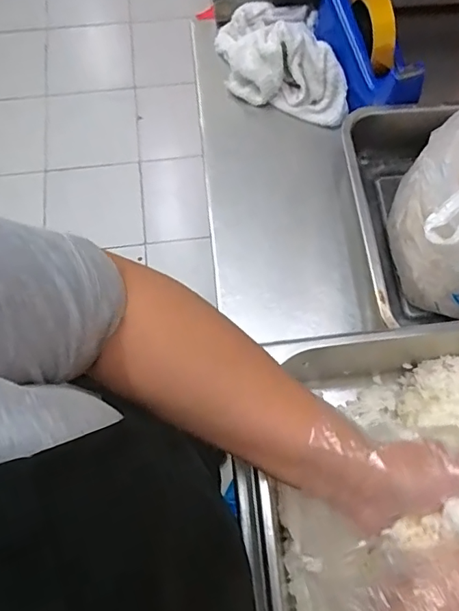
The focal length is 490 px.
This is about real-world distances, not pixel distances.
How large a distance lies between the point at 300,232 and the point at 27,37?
1.88 meters

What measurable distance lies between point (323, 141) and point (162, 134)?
4.018 ft

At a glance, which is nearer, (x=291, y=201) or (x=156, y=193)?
(x=291, y=201)

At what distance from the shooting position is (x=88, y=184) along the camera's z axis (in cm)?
176.7

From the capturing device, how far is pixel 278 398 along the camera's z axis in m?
0.31

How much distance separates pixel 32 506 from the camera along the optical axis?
169mm

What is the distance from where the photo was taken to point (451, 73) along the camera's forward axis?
69.7 centimetres

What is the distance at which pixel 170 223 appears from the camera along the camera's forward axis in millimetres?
1757

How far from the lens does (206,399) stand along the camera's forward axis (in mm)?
301

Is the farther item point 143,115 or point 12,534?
point 143,115

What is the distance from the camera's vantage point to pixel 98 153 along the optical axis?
178.0 cm

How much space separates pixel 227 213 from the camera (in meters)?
0.61

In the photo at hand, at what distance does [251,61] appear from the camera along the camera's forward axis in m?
0.63

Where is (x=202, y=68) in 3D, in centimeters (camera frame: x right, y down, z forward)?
(-3.6, -33.7, 70.0)

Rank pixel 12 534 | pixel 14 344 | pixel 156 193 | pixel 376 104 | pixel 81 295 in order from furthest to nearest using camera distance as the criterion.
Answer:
pixel 156 193, pixel 376 104, pixel 81 295, pixel 14 344, pixel 12 534

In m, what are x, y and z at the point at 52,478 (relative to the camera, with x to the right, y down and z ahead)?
(-0.062, 0.061, 0.178)

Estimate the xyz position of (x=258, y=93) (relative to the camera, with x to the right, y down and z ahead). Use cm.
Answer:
(4.1, -28.2, 65.2)

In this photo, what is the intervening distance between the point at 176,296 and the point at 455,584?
23.4cm

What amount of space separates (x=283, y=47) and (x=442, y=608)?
616mm

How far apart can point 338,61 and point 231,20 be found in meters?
0.17

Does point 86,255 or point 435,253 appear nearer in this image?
point 86,255

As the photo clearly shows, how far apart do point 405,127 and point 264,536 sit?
1.582ft

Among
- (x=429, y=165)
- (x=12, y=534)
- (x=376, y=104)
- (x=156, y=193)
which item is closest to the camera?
(x=12, y=534)
